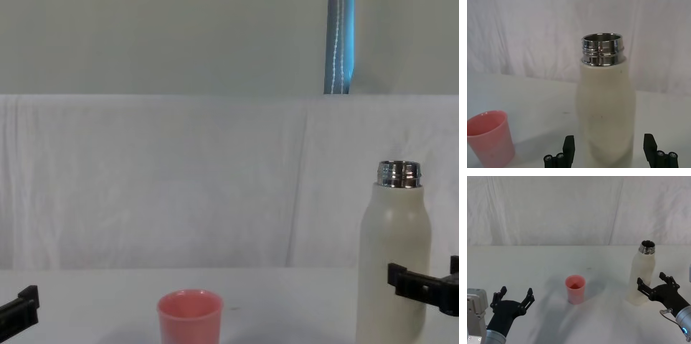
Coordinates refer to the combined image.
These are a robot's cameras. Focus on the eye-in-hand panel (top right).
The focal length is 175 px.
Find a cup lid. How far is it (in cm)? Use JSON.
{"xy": [488, 138], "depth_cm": 26.5}
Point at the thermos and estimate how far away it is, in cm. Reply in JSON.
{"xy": [605, 112], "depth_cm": 16.3}
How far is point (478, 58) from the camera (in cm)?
79.1
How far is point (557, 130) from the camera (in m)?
0.384
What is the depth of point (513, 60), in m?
0.731
